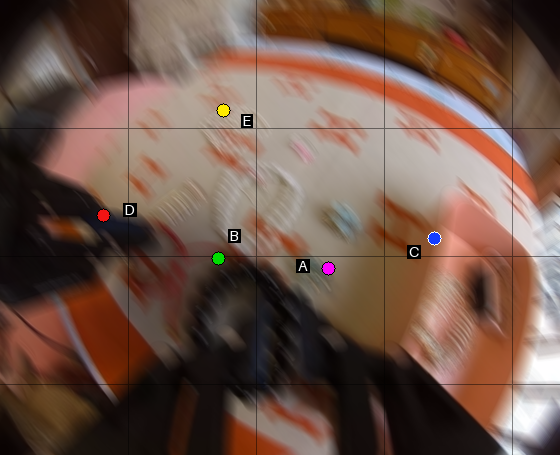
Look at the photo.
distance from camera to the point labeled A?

148 mm.

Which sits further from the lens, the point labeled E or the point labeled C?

The point labeled E.

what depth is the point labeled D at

128 mm.

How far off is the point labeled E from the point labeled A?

231 mm.

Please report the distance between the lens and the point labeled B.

158 mm.

